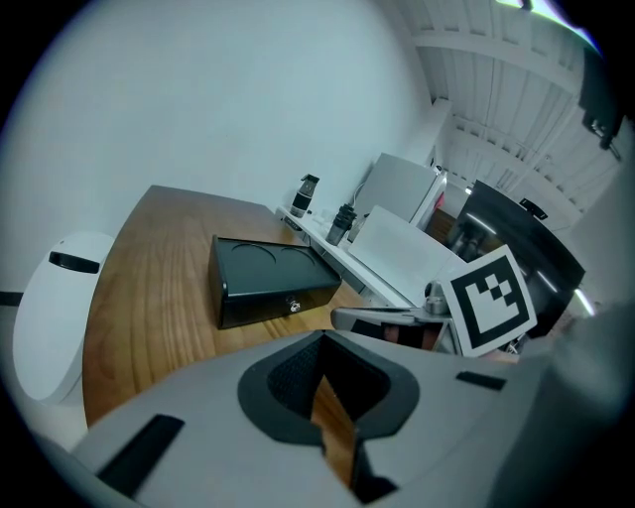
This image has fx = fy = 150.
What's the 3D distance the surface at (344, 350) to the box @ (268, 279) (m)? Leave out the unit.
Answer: 0.180
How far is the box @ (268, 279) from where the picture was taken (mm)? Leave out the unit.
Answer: 230
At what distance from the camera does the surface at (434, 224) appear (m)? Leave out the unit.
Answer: 3.922
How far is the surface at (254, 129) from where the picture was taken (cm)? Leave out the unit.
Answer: 54.4
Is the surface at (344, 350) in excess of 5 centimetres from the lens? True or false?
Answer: true
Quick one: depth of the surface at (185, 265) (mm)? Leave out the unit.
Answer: 236
